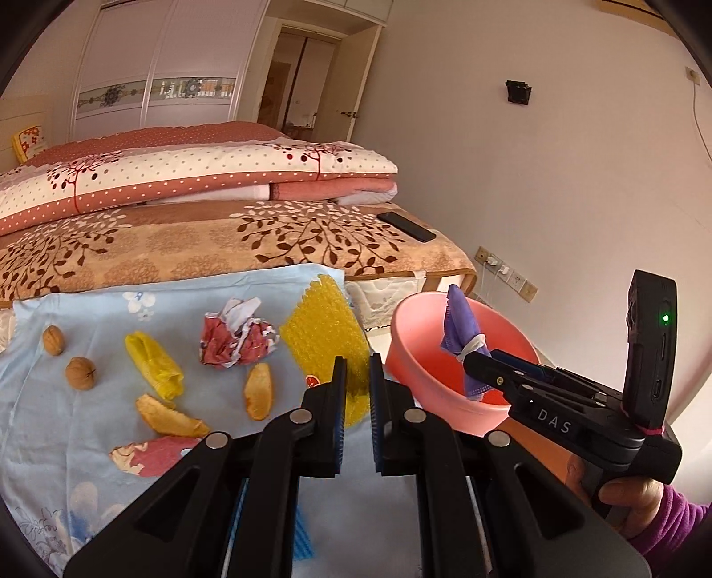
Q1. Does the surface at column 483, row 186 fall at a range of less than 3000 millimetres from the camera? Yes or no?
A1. Yes.

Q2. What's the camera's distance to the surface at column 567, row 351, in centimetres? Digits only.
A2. 101.5

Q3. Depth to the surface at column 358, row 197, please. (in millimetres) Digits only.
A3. 741

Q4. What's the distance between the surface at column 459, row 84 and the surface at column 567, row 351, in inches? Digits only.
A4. 67.1

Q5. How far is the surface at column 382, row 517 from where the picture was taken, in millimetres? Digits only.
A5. 159

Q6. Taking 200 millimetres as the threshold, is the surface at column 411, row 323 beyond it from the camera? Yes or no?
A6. Yes.

